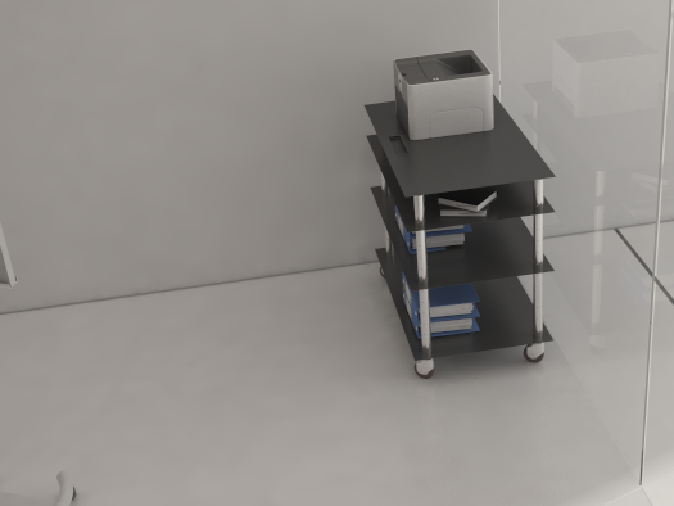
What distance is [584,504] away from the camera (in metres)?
3.90

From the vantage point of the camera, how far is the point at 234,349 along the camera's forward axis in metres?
4.96

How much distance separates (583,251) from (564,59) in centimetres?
71

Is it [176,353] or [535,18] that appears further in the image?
[176,353]

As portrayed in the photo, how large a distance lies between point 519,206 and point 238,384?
1369 millimetres

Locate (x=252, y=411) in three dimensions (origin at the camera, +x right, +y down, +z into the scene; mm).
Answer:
(-340, 636, 4541)

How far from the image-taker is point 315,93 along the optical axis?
16.8 ft

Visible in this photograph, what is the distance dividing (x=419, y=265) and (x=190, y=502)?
124 cm

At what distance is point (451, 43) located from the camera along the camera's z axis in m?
5.11

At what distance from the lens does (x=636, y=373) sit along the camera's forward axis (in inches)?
151

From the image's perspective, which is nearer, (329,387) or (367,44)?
(329,387)

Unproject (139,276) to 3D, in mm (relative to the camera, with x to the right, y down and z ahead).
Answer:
(-945, 114, 5425)

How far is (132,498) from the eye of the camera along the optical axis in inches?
162

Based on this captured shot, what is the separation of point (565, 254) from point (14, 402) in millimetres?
2346

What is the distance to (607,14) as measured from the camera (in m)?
3.67

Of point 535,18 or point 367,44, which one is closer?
point 535,18

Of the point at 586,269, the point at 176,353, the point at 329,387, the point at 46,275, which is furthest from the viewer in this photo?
the point at 46,275

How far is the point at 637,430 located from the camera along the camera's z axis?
3.91 m

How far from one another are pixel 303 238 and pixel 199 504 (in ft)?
5.67

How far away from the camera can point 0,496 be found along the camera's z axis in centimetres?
403

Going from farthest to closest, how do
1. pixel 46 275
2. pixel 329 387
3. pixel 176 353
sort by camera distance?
pixel 46 275, pixel 176 353, pixel 329 387

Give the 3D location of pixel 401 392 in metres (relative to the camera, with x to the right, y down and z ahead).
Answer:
(0.26, 0.56, 4.57)

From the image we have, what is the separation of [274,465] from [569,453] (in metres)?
1.09
